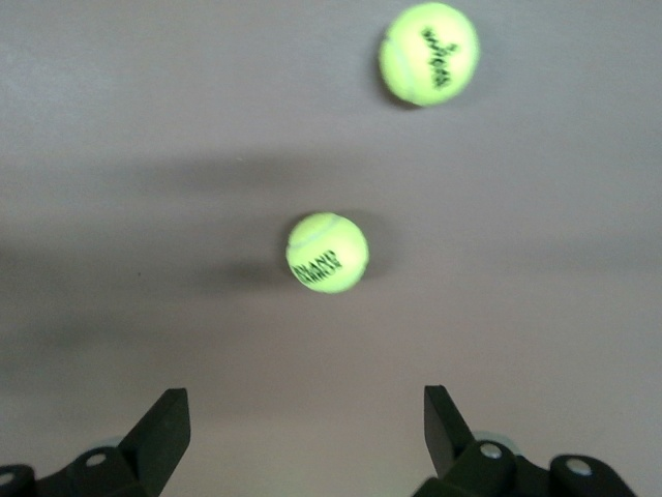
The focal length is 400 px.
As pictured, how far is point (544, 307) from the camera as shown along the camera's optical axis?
395 millimetres

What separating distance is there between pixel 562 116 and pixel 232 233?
30.7 centimetres

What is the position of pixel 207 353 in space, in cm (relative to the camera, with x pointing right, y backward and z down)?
(-13.1, -41.6, 10.8)

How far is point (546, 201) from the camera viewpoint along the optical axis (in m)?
0.361

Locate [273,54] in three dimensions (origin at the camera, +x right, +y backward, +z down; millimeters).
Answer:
(-49, -325, -160)

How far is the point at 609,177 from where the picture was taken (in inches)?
13.93

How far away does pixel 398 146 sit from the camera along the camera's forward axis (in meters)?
0.347

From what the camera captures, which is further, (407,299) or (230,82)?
(407,299)

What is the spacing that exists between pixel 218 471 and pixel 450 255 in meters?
0.366

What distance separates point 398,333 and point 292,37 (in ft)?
0.944

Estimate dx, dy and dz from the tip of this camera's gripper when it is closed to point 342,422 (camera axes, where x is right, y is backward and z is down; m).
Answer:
(0.021, -0.280, 0.132)

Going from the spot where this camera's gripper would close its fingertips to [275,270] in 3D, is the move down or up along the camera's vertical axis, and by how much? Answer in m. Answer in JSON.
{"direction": "up", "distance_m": 0.040}

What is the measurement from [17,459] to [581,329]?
64.5cm

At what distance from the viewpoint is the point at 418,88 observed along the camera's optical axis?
284 mm

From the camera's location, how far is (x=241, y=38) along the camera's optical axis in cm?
32.1

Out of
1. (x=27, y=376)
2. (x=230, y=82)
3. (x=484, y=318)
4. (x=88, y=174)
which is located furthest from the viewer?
(x=27, y=376)

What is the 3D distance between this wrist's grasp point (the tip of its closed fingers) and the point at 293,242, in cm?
18.7

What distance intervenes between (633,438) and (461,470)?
490mm

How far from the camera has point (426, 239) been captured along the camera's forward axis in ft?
1.229

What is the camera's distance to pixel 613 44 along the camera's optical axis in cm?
31.9

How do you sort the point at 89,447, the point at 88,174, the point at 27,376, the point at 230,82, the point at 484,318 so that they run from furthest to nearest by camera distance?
the point at 89,447
the point at 27,376
the point at 484,318
the point at 88,174
the point at 230,82

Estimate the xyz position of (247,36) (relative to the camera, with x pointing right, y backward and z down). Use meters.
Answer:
(-0.069, -0.321, -0.172)

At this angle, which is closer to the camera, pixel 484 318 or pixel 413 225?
pixel 413 225

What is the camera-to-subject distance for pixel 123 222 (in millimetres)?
371

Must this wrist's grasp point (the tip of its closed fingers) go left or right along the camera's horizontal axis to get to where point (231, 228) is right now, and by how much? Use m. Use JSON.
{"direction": "left", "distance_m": 0.084}

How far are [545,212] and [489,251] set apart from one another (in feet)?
0.196

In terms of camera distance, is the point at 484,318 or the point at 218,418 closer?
the point at 484,318
